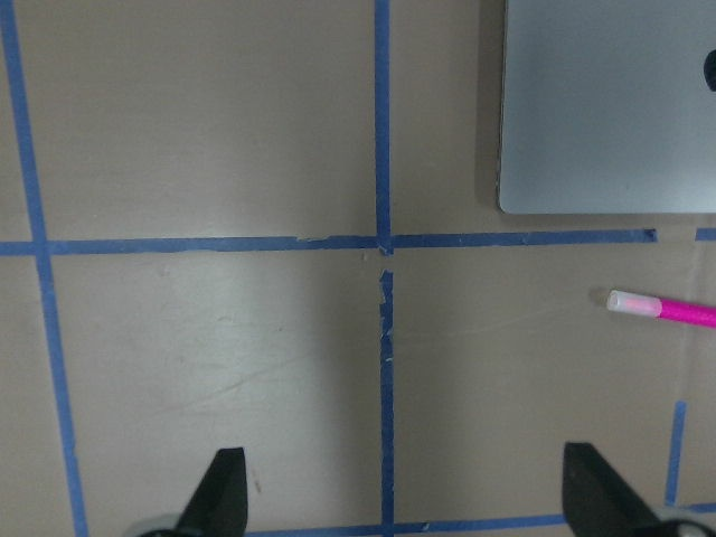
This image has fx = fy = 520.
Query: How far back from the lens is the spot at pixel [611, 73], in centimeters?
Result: Roughly 36.7 centimeters from the viewpoint.
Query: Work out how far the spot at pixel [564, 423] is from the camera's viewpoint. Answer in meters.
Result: About 0.427 meters.
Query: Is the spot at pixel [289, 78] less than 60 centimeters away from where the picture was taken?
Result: Yes
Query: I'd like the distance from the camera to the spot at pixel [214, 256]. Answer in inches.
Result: 15.1 inches.
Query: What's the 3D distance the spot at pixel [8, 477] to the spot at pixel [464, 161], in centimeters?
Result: That's roughly 43.4 centimeters.
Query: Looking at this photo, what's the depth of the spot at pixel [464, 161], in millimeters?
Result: Its depth is about 379 millimeters.
